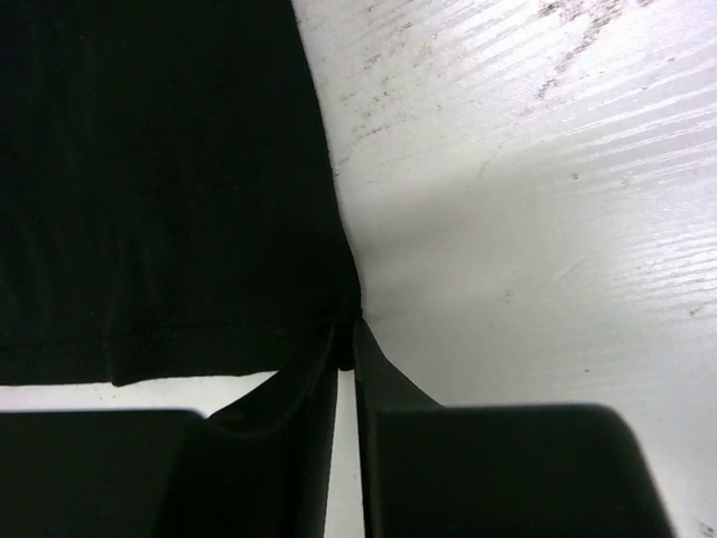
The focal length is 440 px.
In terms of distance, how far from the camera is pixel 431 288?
139mm

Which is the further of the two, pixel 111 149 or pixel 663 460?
pixel 111 149

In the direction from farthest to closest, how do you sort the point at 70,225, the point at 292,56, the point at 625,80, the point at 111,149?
the point at 70,225 → the point at 111,149 → the point at 292,56 → the point at 625,80

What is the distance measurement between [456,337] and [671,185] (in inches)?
2.81

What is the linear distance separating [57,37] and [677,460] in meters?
0.244

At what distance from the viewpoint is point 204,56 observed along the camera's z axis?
136 millimetres

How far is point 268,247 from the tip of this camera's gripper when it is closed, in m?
0.039

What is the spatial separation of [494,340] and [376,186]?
0.197ft

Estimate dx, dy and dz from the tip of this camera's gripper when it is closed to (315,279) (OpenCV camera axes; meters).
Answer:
(-0.010, -0.017, 0.001)

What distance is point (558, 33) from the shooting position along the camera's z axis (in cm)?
10.6

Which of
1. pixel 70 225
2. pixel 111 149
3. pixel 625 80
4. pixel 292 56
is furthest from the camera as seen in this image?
pixel 70 225

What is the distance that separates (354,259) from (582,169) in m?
0.071

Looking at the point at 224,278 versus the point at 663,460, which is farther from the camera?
the point at 224,278

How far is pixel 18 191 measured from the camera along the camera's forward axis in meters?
0.185

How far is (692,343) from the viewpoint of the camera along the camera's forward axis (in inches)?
4.69

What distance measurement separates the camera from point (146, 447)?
0.032 m

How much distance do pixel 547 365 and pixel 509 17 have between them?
3.86 inches

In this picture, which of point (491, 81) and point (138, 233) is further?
point (138, 233)

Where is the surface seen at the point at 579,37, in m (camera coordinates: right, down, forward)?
(0.053, -0.057, 0.105)

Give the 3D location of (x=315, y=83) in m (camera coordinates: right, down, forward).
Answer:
(-0.013, -0.056, 0.129)

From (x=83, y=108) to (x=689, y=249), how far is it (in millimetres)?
199

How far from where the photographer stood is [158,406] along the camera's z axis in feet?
0.659

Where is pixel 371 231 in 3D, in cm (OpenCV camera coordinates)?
(0.3, -1.3, 13.9)

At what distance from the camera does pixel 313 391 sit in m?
0.089

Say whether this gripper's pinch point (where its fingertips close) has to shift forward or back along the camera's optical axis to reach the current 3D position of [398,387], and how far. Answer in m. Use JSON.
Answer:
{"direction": "back", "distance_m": 0.059}

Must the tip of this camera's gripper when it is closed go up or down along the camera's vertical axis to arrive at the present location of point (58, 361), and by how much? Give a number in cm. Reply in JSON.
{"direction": "down", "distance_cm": 2.4}

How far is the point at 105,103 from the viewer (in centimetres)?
15.5
